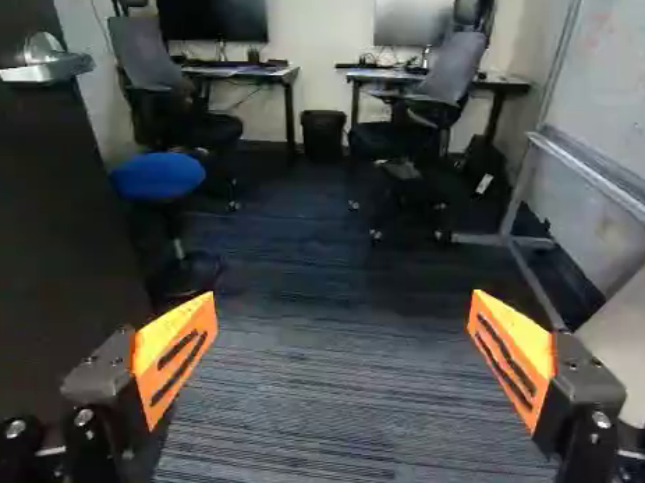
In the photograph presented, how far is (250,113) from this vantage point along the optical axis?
2.97 m

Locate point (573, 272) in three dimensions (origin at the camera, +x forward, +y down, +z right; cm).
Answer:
(153.0, 14.6, 120.1)

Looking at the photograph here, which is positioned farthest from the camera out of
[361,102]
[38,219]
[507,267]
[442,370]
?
[361,102]

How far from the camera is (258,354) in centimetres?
124.9

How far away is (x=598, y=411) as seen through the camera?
0.355ft

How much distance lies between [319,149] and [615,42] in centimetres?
208.0

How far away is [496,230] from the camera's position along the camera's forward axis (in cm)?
193.4

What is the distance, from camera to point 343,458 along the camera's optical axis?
3.153ft

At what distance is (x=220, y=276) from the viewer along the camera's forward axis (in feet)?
5.25

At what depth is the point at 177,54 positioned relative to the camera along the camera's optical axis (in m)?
2.75

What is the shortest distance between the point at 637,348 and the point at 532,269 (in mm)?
661

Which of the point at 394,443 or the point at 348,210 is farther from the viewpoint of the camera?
the point at 348,210

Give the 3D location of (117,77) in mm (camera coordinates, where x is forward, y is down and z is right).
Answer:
(2366, -1184, -1470)

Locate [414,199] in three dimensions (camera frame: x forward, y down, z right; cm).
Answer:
(224.7, -29.1, 63.4)

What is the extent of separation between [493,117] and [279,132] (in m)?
1.84

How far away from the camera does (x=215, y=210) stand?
2.12 meters

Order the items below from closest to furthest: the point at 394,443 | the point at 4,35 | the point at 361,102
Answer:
the point at 4,35 < the point at 394,443 < the point at 361,102

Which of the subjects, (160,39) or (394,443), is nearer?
(394,443)

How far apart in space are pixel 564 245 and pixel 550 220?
21.1 cm

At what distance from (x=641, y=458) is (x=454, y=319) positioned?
54.23 inches

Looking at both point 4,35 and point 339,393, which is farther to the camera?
point 339,393

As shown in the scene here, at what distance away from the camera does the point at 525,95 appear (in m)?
2.12

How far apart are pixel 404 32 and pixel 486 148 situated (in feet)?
3.47
